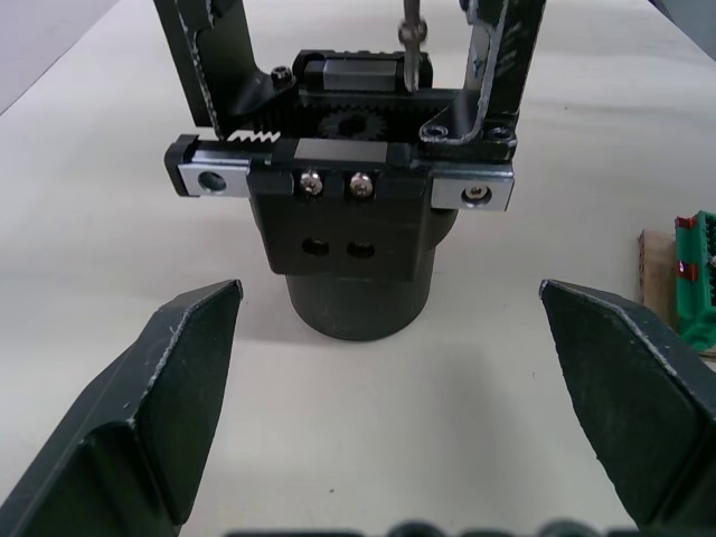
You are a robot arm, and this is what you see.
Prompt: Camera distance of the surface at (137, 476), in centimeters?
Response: 6.1 cm

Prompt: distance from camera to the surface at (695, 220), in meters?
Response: 0.136 m

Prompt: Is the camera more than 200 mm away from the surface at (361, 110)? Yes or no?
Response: No

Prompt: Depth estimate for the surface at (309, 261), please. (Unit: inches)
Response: 3.7 in

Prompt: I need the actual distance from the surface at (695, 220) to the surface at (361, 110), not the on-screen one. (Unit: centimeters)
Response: 11.3 cm

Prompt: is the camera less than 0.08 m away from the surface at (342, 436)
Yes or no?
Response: No

